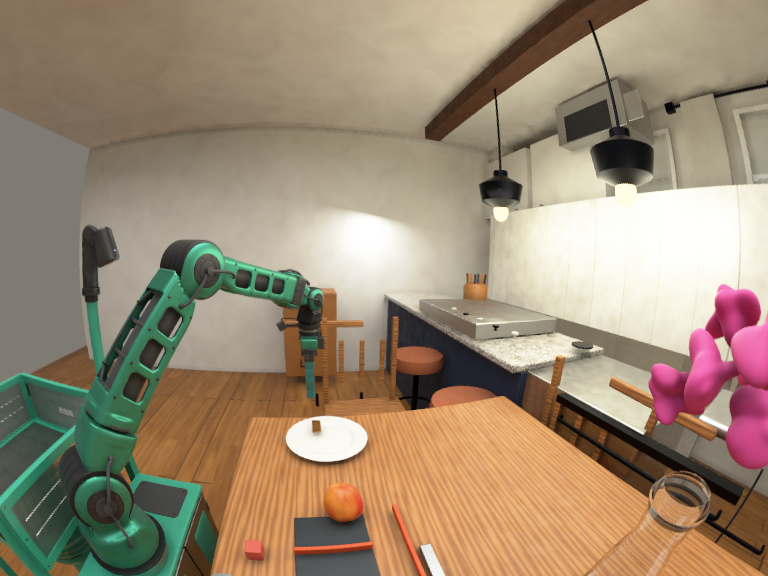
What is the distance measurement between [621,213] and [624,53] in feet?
3.664

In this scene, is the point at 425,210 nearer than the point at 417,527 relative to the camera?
No

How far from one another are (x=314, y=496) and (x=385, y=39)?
229.7 centimetres

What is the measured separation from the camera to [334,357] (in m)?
2.886

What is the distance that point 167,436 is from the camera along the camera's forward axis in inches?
64.25

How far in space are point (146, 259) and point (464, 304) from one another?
11.079ft

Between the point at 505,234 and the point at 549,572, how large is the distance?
2642mm

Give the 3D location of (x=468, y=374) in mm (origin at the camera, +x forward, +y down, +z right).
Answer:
(1581, 486, 475)

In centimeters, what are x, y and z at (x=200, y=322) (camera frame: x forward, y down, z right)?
(288.8, 38.6, -205.5)

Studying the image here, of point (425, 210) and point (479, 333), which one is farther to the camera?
point (425, 210)

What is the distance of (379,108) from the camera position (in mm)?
2508

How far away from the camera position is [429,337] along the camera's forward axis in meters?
2.160

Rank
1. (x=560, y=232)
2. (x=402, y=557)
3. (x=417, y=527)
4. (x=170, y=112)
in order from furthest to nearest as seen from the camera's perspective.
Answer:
(x=170, y=112) → (x=560, y=232) → (x=417, y=527) → (x=402, y=557)

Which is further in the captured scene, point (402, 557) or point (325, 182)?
point (325, 182)

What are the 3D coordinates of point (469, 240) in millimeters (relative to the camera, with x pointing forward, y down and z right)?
(3521, -582, 1048)

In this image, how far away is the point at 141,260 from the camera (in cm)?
262.8

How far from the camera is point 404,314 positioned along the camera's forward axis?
276.3cm

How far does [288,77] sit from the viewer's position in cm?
187.9

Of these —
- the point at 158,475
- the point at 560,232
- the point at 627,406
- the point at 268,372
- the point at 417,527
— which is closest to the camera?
the point at 417,527

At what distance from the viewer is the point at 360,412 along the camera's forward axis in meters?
1.565

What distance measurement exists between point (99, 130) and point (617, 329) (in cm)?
503.8

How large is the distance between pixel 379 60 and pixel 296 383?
119.41 inches

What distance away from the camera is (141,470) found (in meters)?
1.198
